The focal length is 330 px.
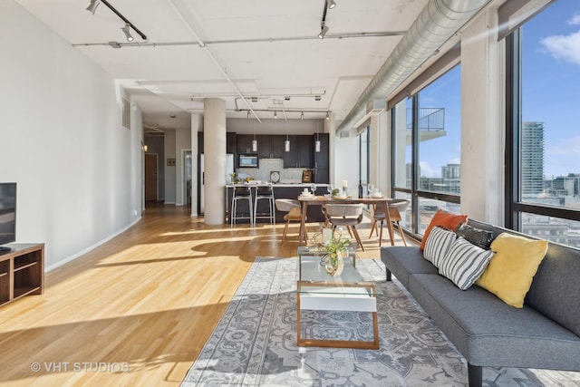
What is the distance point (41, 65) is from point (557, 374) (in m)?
5.77

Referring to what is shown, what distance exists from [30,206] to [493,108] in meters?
5.37

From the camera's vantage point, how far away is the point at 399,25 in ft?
13.8

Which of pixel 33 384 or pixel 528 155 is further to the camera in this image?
pixel 528 155

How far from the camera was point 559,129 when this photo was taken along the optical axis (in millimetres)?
2895

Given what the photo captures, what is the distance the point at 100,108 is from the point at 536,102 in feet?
20.5

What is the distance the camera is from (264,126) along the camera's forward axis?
1120 cm

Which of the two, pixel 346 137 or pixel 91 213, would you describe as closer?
pixel 91 213

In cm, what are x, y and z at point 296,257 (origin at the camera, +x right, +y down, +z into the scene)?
(10, 93, 475)

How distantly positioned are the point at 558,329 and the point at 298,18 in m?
3.94

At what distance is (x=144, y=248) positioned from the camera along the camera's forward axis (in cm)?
545

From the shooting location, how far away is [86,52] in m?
5.07

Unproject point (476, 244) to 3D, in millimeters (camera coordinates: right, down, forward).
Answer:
(1497, 408, 2629)

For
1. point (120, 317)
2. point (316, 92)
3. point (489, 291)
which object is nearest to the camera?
point (489, 291)

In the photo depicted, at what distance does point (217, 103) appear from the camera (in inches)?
324

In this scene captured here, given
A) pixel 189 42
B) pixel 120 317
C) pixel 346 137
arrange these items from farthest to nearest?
pixel 346 137, pixel 189 42, pixel 120 317

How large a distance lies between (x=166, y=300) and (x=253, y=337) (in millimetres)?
1216

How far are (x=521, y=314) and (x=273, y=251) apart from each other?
3.71m

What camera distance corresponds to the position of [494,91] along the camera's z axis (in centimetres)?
352

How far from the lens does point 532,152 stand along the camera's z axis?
128 inches

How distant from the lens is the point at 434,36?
3.27 m

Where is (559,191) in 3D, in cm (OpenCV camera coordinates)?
(237, -2, 287)

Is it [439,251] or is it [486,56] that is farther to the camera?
[486,56]
